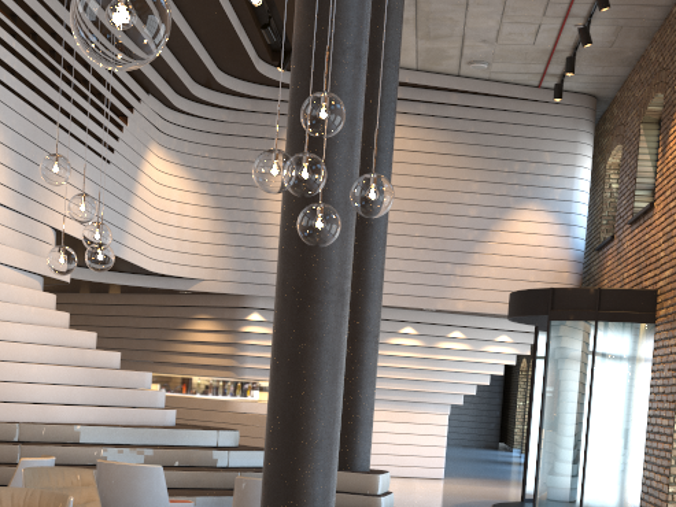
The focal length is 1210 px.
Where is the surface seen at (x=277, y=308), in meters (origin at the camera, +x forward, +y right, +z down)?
(6.02, -0.30, 0.27)

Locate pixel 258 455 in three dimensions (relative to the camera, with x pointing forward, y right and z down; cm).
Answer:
(1189, -79, 200)

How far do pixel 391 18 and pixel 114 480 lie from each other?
15.1ft

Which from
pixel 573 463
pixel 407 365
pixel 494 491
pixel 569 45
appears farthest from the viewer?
pixel 407 365

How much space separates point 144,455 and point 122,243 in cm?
516

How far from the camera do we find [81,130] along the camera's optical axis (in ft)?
44.8

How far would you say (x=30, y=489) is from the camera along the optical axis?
623 centimetres

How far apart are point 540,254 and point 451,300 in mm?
1554

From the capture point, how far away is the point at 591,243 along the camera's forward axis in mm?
20473

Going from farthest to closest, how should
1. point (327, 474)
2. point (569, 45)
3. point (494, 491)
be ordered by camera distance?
point (494, 491)
point (569, 45)
point (327, 474)

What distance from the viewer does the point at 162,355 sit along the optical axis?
64.0 ft

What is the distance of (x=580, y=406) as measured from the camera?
46.9 feet

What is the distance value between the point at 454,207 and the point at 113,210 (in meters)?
5.86

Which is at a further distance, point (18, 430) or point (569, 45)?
point (569, 45)

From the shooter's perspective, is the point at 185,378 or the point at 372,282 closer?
the point at 372,282

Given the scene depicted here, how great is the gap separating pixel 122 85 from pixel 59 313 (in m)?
4.74

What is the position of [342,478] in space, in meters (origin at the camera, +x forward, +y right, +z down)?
(10.04, 0.04, 1.88)

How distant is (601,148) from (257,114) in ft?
19.1

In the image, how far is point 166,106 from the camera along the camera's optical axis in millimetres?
17586

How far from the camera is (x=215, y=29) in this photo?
51.4ft

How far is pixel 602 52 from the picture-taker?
674 inches

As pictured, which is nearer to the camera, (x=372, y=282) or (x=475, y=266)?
(x=372, y=282)

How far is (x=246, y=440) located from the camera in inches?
734
